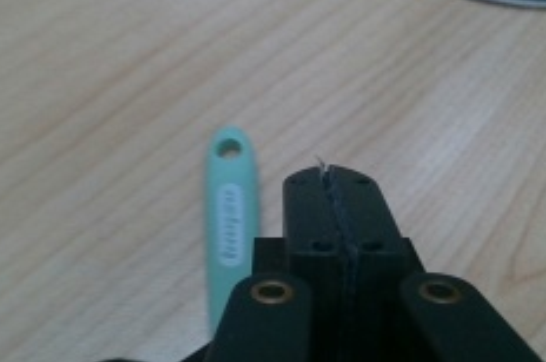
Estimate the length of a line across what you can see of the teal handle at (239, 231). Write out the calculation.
Physical size ≈ 1.4 cm
Edges: (208, 231), (257, 231)
Size in the image = 257 - 208 = 49 px
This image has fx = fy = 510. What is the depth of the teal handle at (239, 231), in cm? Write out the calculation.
Distance = focal length * physical size / size in the image = 510 * 1.4 / 49 = 14.6 cm
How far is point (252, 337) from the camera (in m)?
0.064
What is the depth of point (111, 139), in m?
0.160
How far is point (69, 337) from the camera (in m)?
0.133
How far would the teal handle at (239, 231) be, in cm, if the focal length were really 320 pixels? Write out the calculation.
Distance = focal length * physical size / size in the image = 320 * 1.4 / 49 = 9.1 cm
